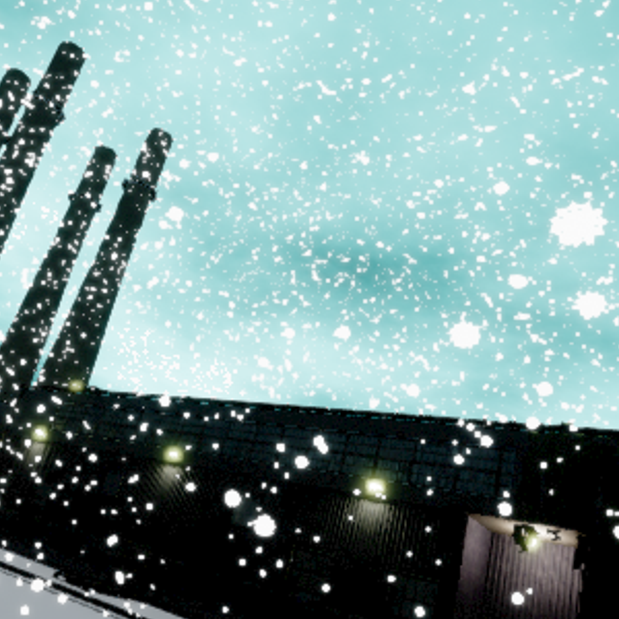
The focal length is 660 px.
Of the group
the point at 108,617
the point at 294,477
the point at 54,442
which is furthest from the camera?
the point at 54,442

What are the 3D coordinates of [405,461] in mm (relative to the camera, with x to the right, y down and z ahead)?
(2853, 4909, 21041)

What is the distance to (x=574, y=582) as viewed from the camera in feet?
61.8

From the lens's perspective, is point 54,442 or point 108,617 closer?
point 108,617

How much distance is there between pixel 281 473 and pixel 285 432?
1.59 m

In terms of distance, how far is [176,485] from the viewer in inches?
991

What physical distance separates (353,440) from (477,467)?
4249 millimetres

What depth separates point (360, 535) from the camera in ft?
67.0

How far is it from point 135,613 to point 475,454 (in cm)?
1094

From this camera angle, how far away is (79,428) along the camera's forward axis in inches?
1186

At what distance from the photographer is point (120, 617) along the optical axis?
1800 centimetres

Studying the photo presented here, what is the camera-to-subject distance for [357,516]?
2076 cm

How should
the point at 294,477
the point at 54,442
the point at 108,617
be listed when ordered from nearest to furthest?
the point at 108,617
the point at 294,477
the point at 54,442

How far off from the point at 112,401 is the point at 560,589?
19552 millimetres

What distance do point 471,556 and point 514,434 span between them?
3.67m

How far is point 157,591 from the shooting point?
914 inches

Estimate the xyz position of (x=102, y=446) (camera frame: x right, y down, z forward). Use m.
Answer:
(-9.41, 6.33, 28.47)

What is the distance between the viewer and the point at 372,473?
2140 cm

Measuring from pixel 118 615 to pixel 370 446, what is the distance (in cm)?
931

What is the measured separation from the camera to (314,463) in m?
22.7

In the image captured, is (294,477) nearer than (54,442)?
Yes

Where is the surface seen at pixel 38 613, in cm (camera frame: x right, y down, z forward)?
(-623, 702, 1422)
